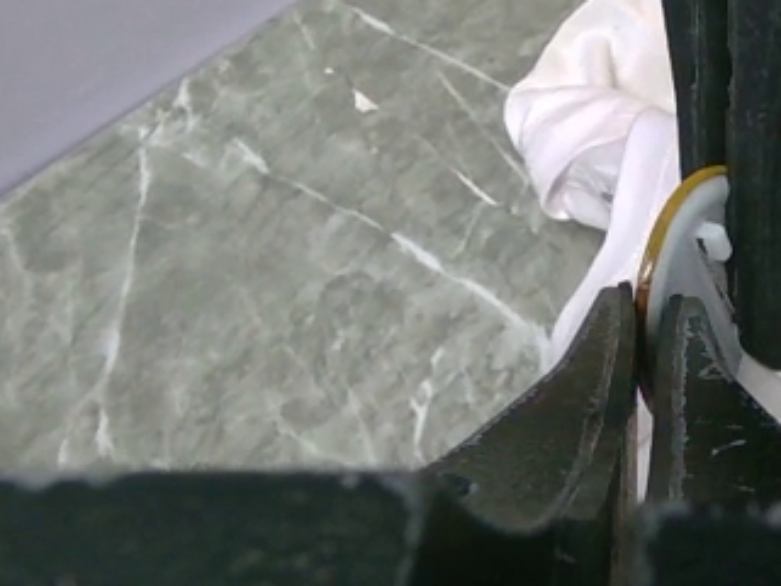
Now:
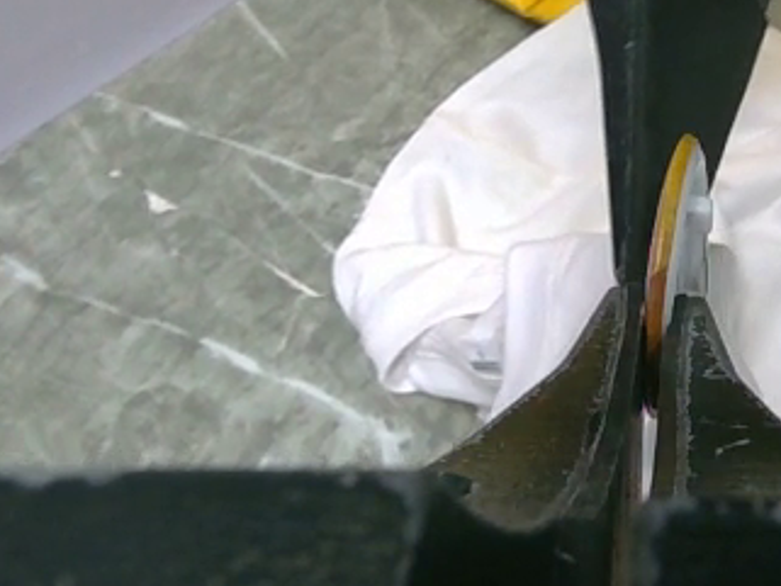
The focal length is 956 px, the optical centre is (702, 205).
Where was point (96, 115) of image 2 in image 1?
[315, 13]
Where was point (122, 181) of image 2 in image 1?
[334, 78]
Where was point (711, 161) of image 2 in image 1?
moved
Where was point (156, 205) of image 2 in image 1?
[361, 104]
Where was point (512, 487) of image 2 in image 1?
on the gripper
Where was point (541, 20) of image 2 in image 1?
out of view
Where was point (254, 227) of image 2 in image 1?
[444, 133]
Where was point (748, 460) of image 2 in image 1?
on the gripper
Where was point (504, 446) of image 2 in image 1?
on the gripper
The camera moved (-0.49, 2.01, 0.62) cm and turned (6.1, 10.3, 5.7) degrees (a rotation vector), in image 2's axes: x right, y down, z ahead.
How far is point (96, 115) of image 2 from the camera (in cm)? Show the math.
Same point in image 1: (315, 13)
Lens distortion: too large to triangulate
Estimated depth ~ 47.5 cm
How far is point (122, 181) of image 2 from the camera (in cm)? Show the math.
Same point in image 1: (334, 78)
Lens distortion: small
Corrected for the turn = (334, 78) rotated by (-6.1, -10.3, -5.7) degrees = (116, 223)
Parallax in y = 223 - 181 = 42 px
Pixels from centre = 223 - 205 = 18 px
Depth = (focal length * move down - pixels from centre * move ahead) / parallax = (956 * 2.01 - 18 * 0.62) / 42 = (1921.56 - 11.16) / 42 = 1910.4 / 42 = 45.5 cm
